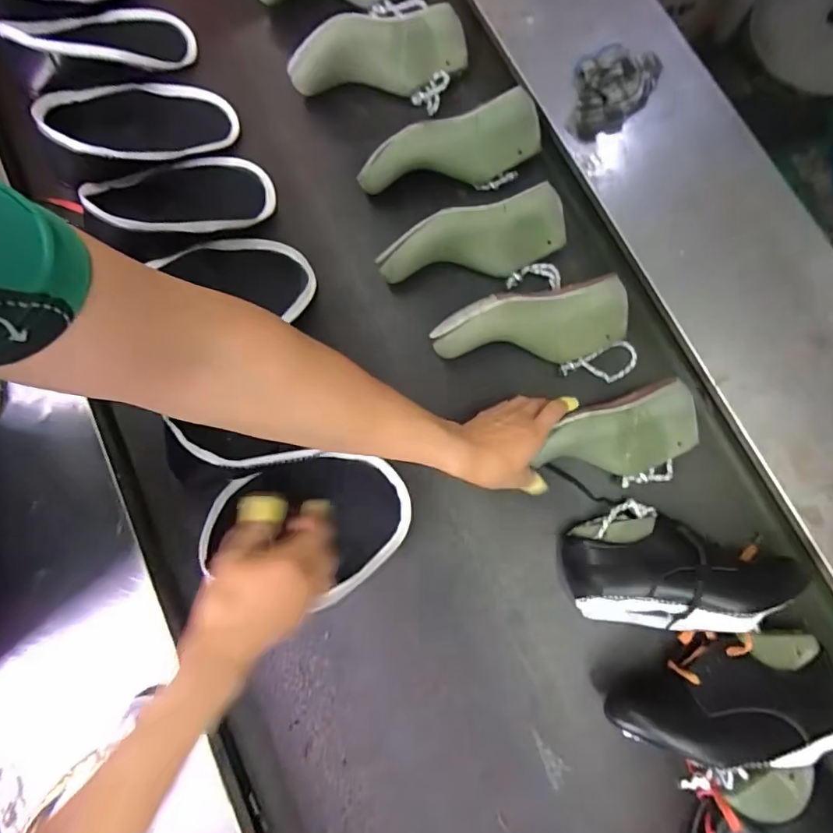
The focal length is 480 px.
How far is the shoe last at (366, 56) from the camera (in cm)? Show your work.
Opposite edges: (286, 69), (468, 50)
Actual size ≈ 25.7 cm
Apparent size = sqrt((468 - 286)^2 + (69 - 50)^2) = 183 px
Distance = focal length * actual size / apparent size = 480 * 25.7 / 183 = 67.4 cm
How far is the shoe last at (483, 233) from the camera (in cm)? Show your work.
Opposite edges: (378, 269), (564, 219)
Actual size ≈ 24.4 cm
Apparent size = sqrt((564 - 378)^2 + (269 - 219)^2) = 193 px
Distance = focal length * actual size / apparent size = 480 * 24.4 / 193 = 60.7 cm
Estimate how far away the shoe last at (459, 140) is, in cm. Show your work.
Opposite edges: (360, 186), (540, 122)
Actual size ≈ 25.2 cm
Apparent size = sqrt((540 - 360)^2 + (186 - 122)^2) = 191 px
Distance = focal length * actual size / apparent size = 480 * 25.2 / 191 = 63.3 cm
